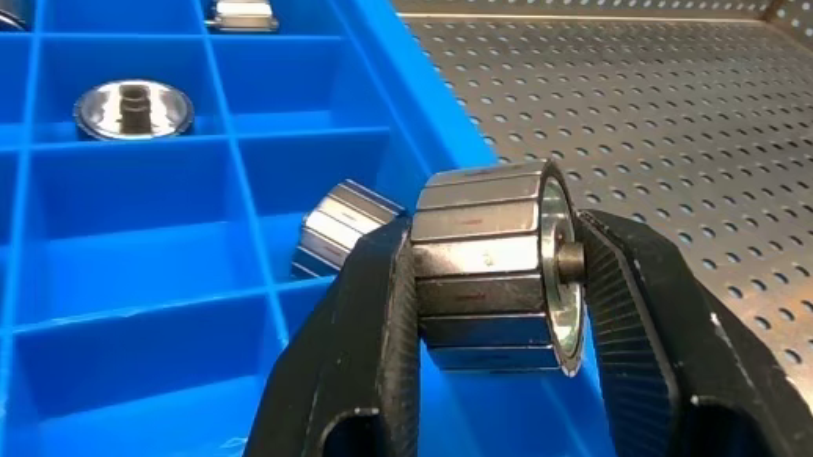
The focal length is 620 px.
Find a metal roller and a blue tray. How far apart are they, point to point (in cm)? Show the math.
Metal roller: at (496, 253), depth ~ 9.3 cm
Blue tray: at (102, 371), depth ~ 14.3 cm
Gap in the image plane ~ 9.5 cm
Depth gap = 14.3 - 9.3 = 5.0 cm
Distance = sqrt(gap in the image plane**2 + depth gap**2) = sqrt(9.5**2 + 5.0**2) = 10.7 cm
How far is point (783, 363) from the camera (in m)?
0.231
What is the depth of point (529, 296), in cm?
9.1
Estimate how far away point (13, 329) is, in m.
0.126
